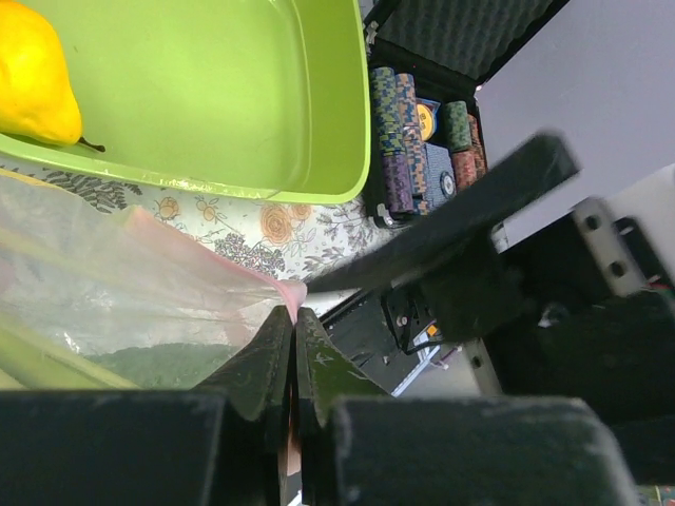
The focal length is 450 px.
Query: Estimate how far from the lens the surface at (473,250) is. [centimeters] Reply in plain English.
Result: The estimated depth of the surface at (473,250) from the camera is 21.0 cm.
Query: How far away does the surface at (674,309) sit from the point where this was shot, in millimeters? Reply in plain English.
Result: From the viewpoint of this photo, the surface at (674,309) is 159 mm away.
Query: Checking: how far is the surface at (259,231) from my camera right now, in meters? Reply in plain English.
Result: From the lens, the surface at (259,231) is about 0.433 m away.
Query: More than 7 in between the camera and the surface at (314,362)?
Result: nope
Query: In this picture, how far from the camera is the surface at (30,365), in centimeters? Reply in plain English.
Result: The surface at (30,365) appears at a camera distance of 27.5 cm.
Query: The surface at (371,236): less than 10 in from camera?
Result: nope
